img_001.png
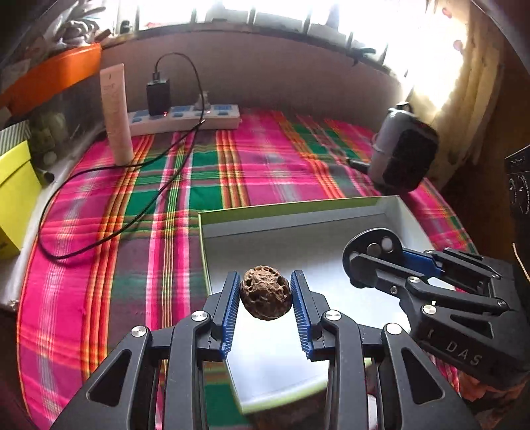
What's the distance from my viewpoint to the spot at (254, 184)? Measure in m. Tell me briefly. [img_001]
It's about 0.243 m away.
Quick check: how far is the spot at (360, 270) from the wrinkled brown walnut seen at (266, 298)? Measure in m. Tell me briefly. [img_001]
Around 0.069 m, point to point.
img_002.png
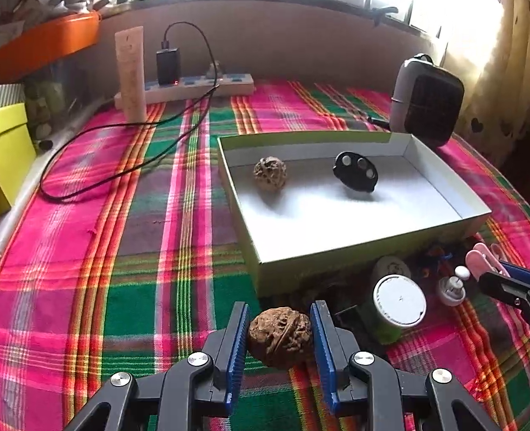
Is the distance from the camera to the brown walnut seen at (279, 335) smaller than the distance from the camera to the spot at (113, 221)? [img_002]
yep
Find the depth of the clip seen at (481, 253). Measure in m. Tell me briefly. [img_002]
That's 0.154 m.
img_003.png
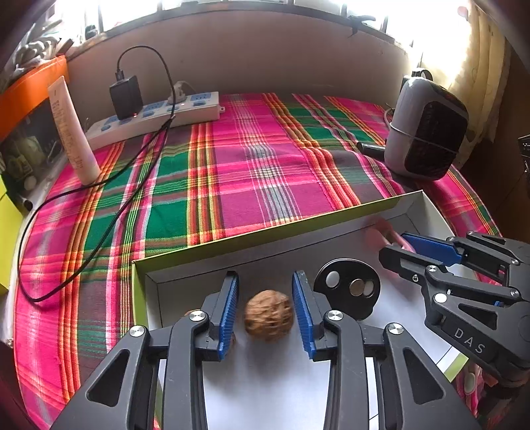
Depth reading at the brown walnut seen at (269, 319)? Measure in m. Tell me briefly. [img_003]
It's about 0.100 m away.
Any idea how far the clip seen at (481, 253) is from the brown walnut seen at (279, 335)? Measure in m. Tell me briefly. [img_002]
Around 0.177 m, point to point.
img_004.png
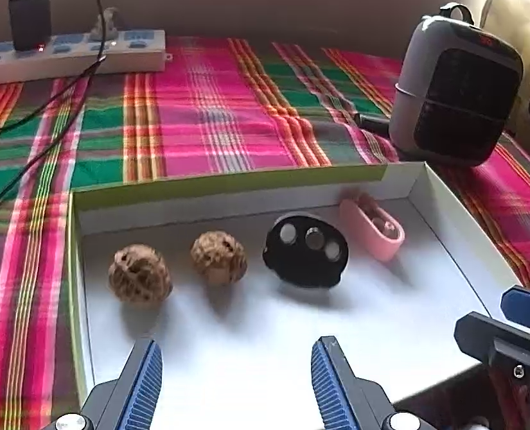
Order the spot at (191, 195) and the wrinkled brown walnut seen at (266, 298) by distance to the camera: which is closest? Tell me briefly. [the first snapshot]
The wrinkled brown walnut seen at (266, 298), it seems.
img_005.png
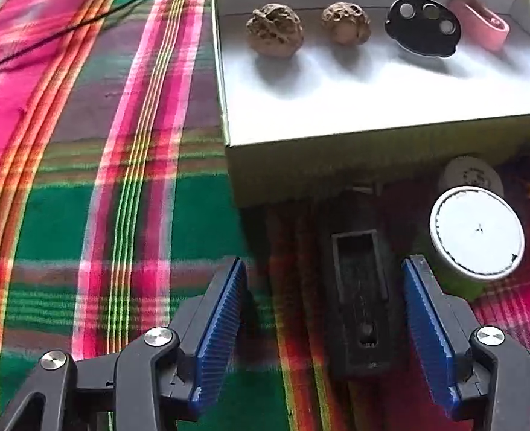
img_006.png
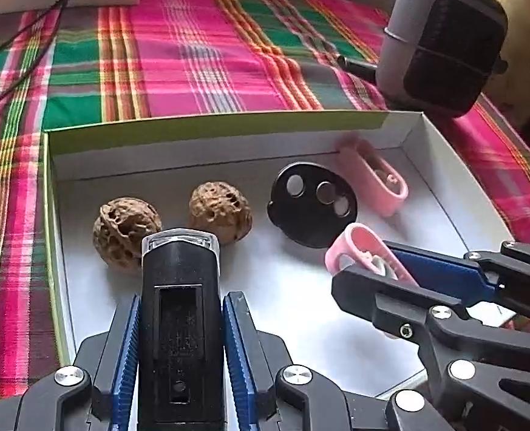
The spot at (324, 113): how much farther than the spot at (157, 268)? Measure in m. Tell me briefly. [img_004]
The spot at (324, 113) is farther by 0.201 m.
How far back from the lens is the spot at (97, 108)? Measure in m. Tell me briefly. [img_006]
Estimated at 0.205 m.
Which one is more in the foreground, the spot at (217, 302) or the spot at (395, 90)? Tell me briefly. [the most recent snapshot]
Should be the spot at (217, 302).
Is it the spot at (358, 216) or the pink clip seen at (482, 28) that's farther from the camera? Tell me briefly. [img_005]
I think the pink clip seen at (482, 28).
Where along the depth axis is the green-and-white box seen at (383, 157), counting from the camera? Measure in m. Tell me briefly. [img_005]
Its depth is about 0.127 m.
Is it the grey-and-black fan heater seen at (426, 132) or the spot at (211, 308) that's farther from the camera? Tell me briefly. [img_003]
Looks like the grey-and-black fan heater seen at (426, 132).
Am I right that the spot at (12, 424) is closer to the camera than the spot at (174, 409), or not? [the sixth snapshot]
yep
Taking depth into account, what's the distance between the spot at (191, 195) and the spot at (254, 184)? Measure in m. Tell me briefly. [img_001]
Straight line: 0.075 m.
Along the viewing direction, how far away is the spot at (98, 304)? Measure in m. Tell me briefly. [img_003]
0.112 m, roughly.
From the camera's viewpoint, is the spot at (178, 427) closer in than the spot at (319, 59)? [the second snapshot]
yep
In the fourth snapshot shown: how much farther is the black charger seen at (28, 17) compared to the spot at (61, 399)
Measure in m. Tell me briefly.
Estimated 0.183 m.
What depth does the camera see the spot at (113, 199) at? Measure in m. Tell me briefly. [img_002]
Roughly 0.219 m from the viewpoint.
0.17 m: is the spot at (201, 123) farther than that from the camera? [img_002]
yep
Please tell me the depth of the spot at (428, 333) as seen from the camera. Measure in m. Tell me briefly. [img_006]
Roughly 0.107 m from the viewpoint.
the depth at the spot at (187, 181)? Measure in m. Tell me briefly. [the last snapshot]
Maybe 0.190 m.
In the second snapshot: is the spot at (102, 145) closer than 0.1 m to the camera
nope
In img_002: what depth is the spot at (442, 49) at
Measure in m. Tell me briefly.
Roughly 0.523 m from the viewpoint.
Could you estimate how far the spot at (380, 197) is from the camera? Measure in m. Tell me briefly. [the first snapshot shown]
Around 0.221 m.
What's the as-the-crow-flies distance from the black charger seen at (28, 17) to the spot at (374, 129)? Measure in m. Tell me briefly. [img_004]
My estimate is 0.377 m.
